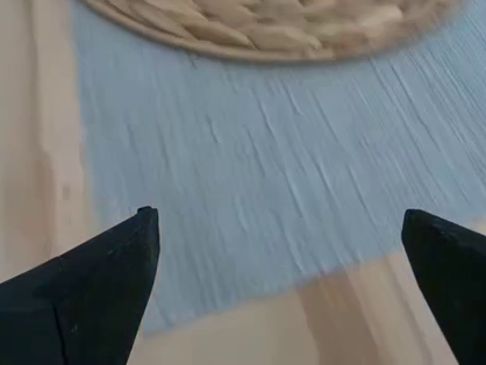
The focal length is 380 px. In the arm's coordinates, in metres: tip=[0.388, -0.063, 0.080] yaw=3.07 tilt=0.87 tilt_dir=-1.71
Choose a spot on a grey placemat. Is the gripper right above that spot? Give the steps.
Grey placemat: at (281, 156)
Spot straight below the gripper: (260, 282)
Offset right in the image ≈ 0.013 m
Offset up in the image ≈ 0.069 m
Image right, in the arm's axes = (cos(yaw), sin(yaw)) = (cos(3.07), sin(3.07)) = (-0.997, 0.072)
Image up, in the arm's axes = (-sin(yaw), cos(yaw)) = (-0.072, -0.997)
Move = offset right * image right + offset up * image up = 0.013 * (-0.997, 0.072) + 0.069 * (-0.072, -0.997) = (-0.018, -0.068) m
New position = tip + move = (0.388, -0.063) + (-0.018, -0.068) = (0.370, -0.131) m
Distance to move = sqrt((-0.018)^2 + (-0.068)^2) = 0.070 m
Lined up (within 0.02 m)? 0.070 >= 0.02, so no
